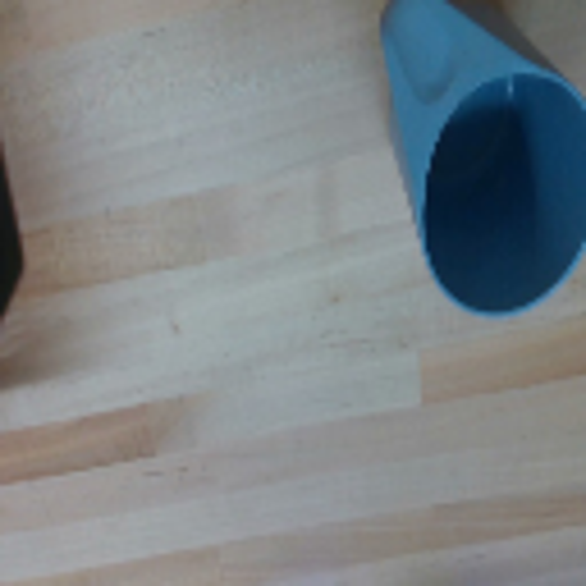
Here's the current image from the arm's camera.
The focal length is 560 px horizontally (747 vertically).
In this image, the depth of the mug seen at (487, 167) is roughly 33.5 centimeters.
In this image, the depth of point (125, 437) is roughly 41.0 centimeters.
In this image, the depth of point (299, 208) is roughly 34.7 centimeters.
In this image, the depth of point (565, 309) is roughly 37.3 centimeters.
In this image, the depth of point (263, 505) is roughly 43.4 centimeters.
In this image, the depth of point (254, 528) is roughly 44.2 centimeters.
